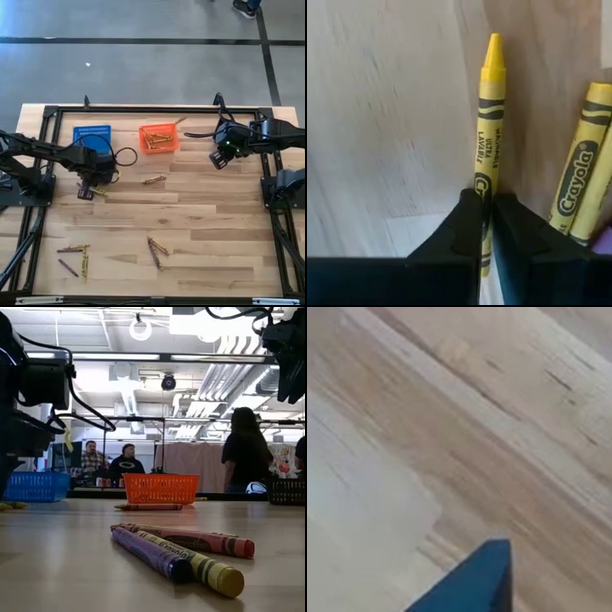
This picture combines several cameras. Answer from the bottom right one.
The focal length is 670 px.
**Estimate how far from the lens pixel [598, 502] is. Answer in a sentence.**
Relative to the camera, pixel [598, 502] sits at a depth of 288 mm.

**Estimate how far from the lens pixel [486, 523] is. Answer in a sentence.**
Relative to the camera, pixel [486, 523] sits at a depth of 294 mm.

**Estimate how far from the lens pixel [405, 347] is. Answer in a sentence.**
Relative to the camera, pixel [405, 347] sits at a depth of 307 mm.

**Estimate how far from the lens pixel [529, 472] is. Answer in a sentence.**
Relative to the camera, pixel [529, 472] sits at a depth of 294 mm.

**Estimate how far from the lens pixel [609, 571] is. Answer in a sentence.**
Relative to the camera, pixel [609, 571] sits at a depth of 285 mm.

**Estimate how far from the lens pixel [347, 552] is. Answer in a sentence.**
Relative to the camera, pixel [347, 552] sits at a depth of 301 mm.

